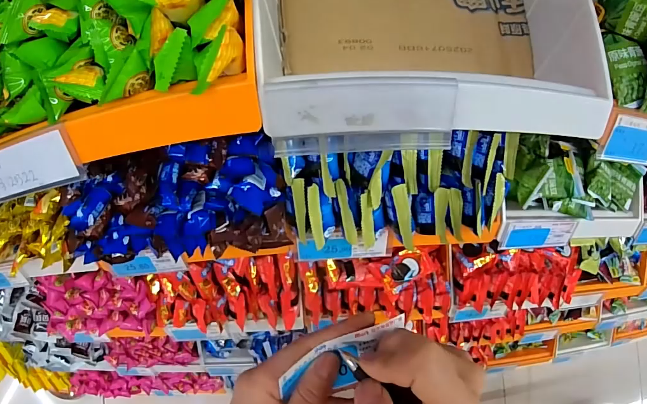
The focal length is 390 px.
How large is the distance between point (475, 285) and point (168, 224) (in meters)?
0.402

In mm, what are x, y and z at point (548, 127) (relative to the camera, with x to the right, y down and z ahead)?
(137, -52, 210)

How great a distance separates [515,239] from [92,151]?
0.390 meters

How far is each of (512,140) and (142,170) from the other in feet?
1.112

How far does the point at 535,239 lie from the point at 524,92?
0.243 metres

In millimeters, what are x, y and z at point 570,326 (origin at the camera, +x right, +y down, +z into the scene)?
(540, 245, 691)

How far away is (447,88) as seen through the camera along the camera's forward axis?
19.5 centimetres

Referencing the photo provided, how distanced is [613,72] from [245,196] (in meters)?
0.299

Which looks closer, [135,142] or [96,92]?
[96,92]

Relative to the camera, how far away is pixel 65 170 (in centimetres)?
20.7

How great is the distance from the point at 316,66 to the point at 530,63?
0.175 m

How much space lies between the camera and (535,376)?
4.218 ft

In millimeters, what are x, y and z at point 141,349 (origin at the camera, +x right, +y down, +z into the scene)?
(-347, 268, 644)

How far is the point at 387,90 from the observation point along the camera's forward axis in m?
0.197

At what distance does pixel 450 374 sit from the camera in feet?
0.535

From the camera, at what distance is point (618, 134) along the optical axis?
0.673 ft

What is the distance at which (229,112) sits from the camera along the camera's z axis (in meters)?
0.202

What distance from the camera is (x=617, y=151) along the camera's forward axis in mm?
214

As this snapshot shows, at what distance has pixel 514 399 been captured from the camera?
1252 millimetres
